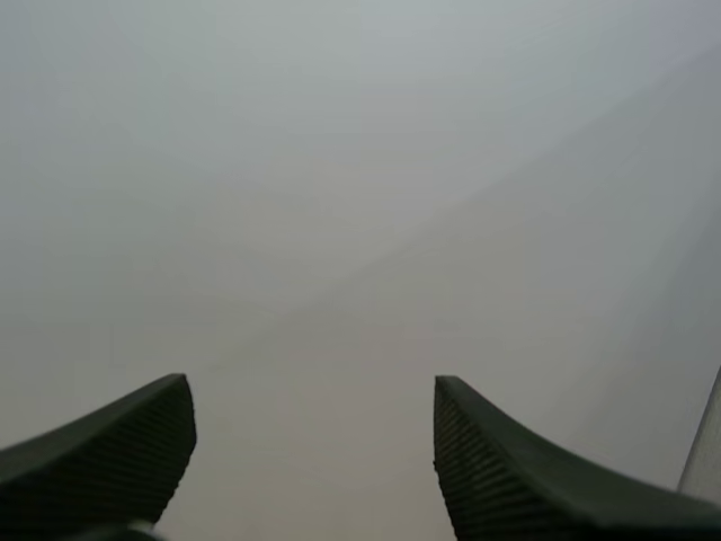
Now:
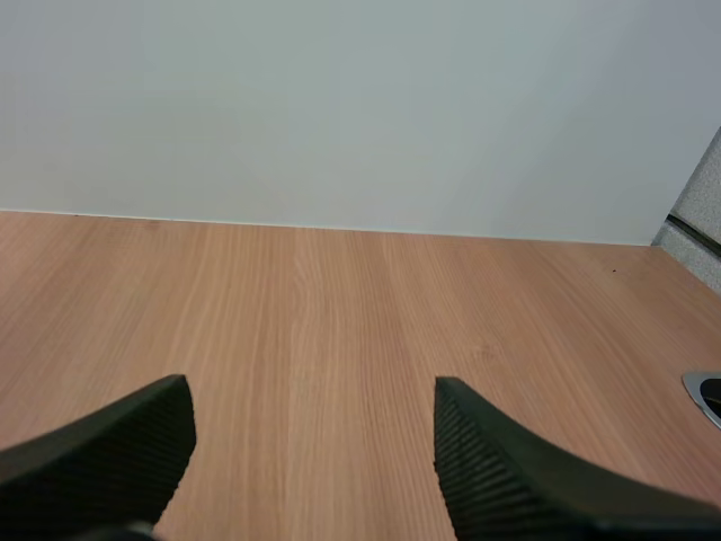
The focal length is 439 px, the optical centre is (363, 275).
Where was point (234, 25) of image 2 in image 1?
[248, 468]
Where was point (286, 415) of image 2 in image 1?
out of view
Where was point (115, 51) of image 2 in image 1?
hidden
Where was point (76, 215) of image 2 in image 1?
out of view
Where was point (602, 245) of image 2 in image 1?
out of view
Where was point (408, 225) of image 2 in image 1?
out of view
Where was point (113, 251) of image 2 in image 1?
out of view
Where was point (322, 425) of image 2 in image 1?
out of view
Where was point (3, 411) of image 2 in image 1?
out of view
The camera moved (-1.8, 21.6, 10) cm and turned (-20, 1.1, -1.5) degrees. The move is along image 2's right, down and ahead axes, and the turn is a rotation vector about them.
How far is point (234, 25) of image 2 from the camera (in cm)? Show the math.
Match in image 1: (248, 468)
Lens distortion: small
With the camera's turn undone = (248, 468) rotated by (20, -1.1, 1.5) degrees = (246, 301)
Disparity in y = 301 − 25 = 276 px
Pixels from centre = 301 − 275 = 26 px
Depth = (focal length × move down − pixels from centre × move ahead) / disparity = (439 × 21.6 − 26 × 10) / 276 = (9482.4 − 260) / 276 = 9222.4 / 276 = 33.4 cm
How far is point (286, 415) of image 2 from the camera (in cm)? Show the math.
Match in image 1: out of view, so can't triangulate
Depth ≈ 25.8 cm
